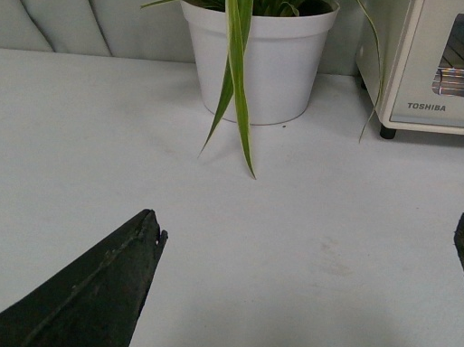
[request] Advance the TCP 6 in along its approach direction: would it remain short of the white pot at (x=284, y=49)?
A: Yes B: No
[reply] A
